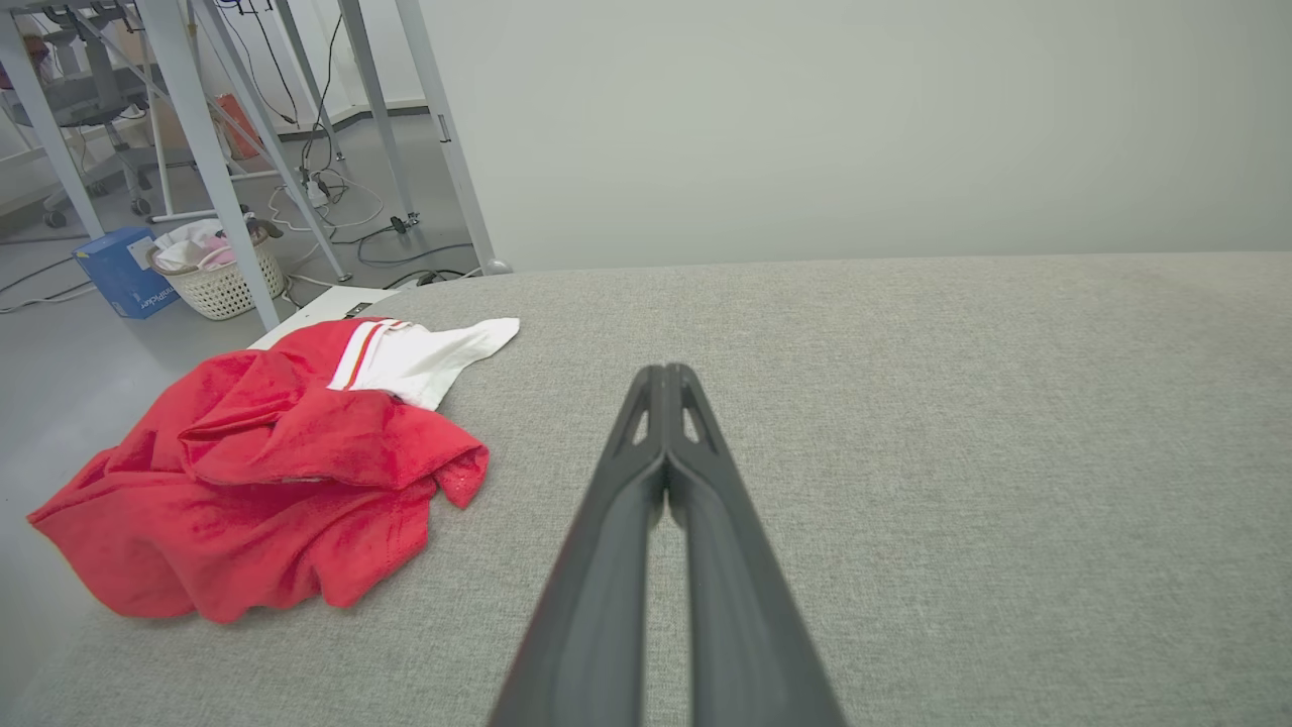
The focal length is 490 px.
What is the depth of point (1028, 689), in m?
0.176
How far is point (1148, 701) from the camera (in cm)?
16.7
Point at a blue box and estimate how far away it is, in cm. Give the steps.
Position in the image: (132, 284)
Endpoints: (107, 234), (148, 316)
Size in pixels = √((148 - 107)² + (316 - 234)²) = 92 px
Actual size ≈ 21.5 cm
Distance from the camera = focal length × actual size / size in pixels = 490 × 21.5 / 92 = 114.5 cm
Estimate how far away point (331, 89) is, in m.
2.465
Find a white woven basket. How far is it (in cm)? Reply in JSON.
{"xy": [213, 289], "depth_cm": 111.6}
